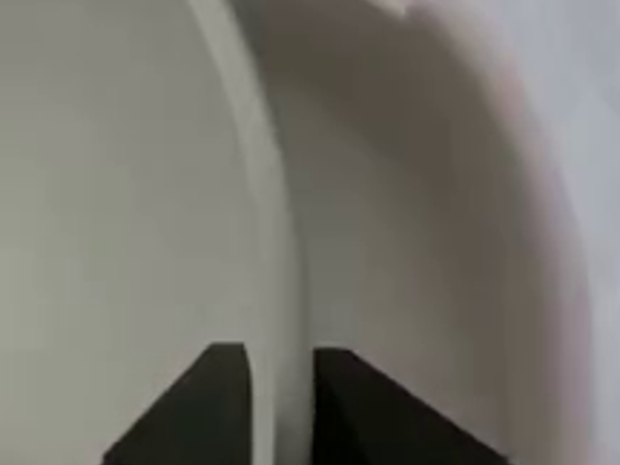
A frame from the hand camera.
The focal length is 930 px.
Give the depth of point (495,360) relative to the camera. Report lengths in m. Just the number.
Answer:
0.233
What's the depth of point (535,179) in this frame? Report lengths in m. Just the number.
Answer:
0.248
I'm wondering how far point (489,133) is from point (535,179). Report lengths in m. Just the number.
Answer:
0.018
